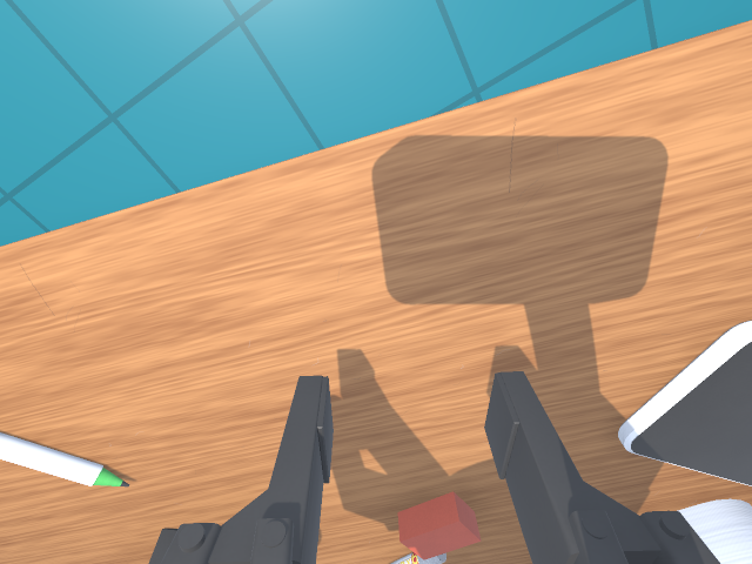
- Horizontal alignment with the block near x=438, y=526 requires moving which way, left or right? Return JSON.
- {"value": "right"}
- Horizontal alignment with the pen requires moving which way, left or right? Return JSON.
- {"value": "left"}
- Horizontal alignment with point x=12, y=101 requires moving which way, left or right? Return JSON.
- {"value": "left"}
- Horizontal alignment with point x=742, y=59 requires moving which way, left or right? Return JSON.
- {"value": "right"}
- To aim straight at the block near x=438, y=526, how far up or down in the end effector's frame should the gripper travel? Give it in centimeters. Return JSON. Count down as positive.
- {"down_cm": 10.9}
- For the gripper to line up with the pen, what vertical move in the gripper's own frame is needed? Give it in centimeters. Return JSON. Use signs: + is down.
- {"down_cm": 6.2}
- Along the line the hand is pointing, how far ahead of the fingertips does the block near x=438, y=526 lie? Give it in centimeters. Return JSON.
- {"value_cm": 2.1}
